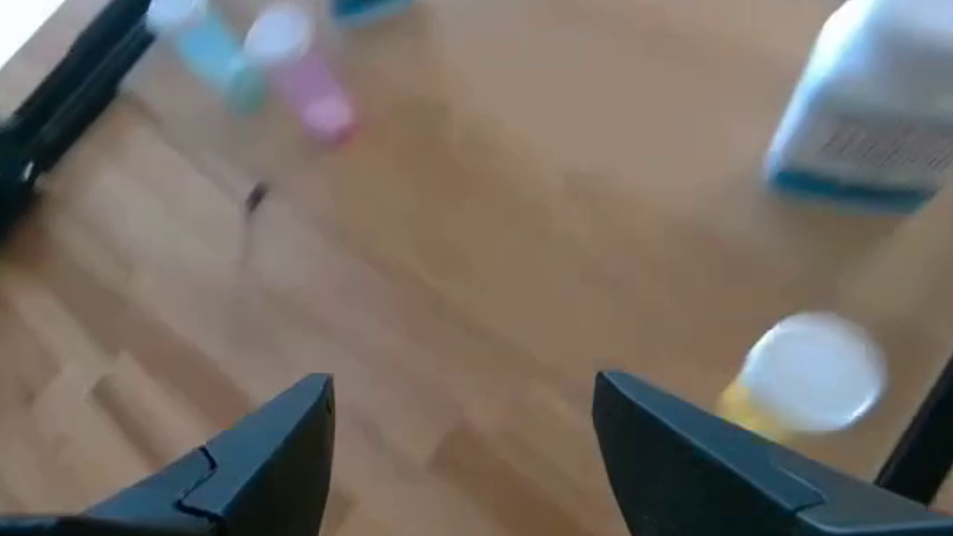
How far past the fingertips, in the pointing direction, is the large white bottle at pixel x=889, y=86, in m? 0.064 m
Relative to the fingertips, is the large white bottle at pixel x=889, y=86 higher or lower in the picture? higher
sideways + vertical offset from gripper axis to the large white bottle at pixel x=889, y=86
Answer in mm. right 112 mm and up 54 mm
